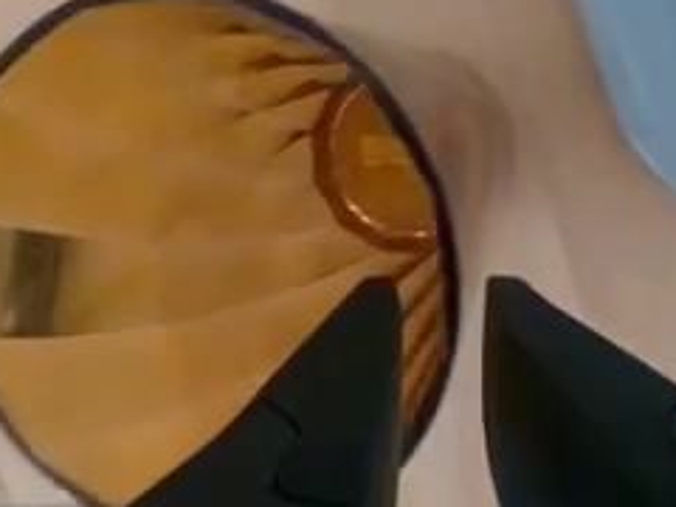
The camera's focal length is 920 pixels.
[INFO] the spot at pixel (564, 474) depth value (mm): 73
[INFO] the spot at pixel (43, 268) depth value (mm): 171
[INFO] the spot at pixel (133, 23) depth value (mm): 150
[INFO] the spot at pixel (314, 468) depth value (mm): 64
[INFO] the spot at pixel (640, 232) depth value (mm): 272
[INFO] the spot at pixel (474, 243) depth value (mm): 290
